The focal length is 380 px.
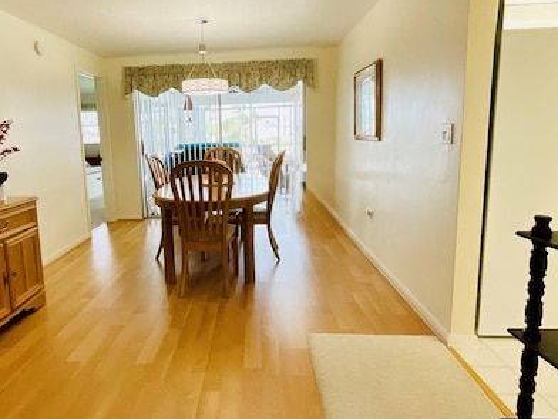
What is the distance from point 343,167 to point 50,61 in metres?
3.64

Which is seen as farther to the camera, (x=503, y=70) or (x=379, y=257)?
(x=379, y=257)

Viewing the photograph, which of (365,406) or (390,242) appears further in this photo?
(390,242)

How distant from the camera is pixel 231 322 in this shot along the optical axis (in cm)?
255

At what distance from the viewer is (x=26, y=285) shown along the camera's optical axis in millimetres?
2459

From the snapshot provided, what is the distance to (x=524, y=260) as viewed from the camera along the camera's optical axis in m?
2.44

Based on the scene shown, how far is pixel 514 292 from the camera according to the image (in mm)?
2460

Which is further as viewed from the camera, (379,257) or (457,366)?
(379,257)

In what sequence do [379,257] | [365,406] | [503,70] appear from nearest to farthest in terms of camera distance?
[365,406], [503,70], [379,257]

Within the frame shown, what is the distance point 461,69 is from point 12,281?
297 cm

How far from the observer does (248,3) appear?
3.19 metres

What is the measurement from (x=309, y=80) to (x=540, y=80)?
3.39 metres

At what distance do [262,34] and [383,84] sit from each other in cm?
178

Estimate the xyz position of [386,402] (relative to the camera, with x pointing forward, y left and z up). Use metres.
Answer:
(1.89, -0.47, -0.88)

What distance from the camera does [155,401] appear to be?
179 centimetres

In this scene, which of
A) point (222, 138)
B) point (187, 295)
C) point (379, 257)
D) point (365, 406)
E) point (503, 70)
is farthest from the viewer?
point (222, 138)

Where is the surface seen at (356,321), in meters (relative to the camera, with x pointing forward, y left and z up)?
(2.65, -0.48, -0.73)

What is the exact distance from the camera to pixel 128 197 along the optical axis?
542cm

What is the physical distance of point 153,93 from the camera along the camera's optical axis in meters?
5.08

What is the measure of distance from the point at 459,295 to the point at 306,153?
3.70 meters

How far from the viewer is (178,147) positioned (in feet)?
18.8

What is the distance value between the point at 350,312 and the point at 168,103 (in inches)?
165

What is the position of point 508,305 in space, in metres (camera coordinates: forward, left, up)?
(2.46, -1.31, -0.55)
